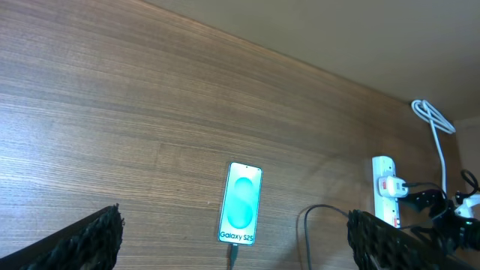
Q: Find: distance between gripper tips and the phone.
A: 375 mm
